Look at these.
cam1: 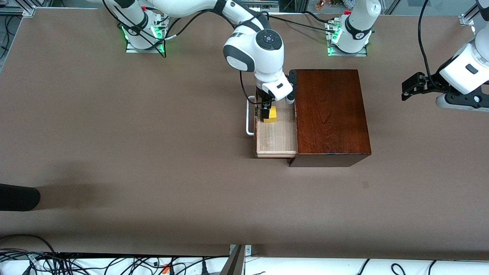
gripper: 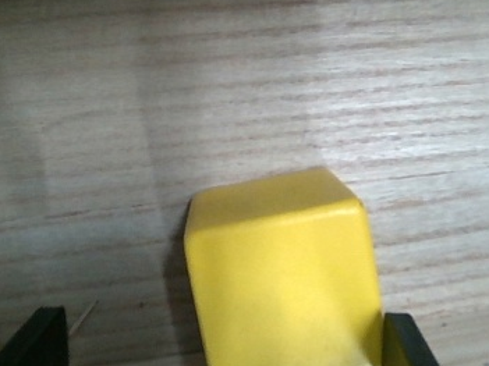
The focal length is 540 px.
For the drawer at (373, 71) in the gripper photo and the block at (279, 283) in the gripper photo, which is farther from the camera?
The drawer.
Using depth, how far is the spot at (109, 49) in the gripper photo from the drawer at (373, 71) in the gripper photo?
90 mm.
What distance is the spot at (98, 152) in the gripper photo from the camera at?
184 mm.
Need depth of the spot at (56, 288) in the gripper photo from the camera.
193 mm.
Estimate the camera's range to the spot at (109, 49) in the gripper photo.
177 mm.
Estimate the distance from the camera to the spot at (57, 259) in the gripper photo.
191 mm.
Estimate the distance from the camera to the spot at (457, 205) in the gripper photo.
195 mm.
